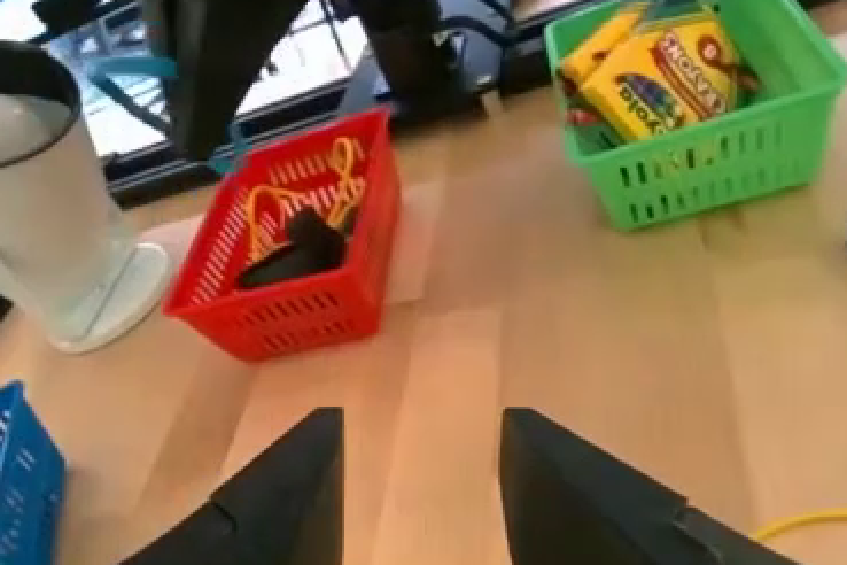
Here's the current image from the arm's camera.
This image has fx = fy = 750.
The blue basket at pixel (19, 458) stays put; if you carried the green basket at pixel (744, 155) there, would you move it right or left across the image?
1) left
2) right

1

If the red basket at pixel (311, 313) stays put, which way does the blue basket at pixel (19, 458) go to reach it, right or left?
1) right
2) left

1

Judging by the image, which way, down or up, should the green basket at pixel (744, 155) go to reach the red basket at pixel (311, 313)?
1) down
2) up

1

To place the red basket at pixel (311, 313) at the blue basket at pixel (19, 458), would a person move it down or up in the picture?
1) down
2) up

1

